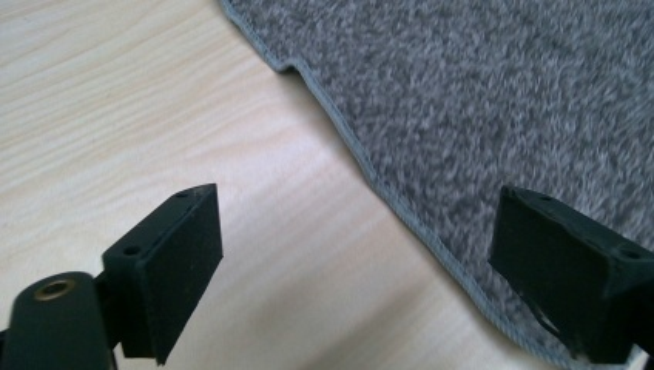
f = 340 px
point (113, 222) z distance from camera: 0.140 m
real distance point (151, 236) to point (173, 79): 0.132 m
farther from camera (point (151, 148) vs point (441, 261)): point (151, 148)
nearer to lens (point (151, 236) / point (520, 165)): point (151, 236)
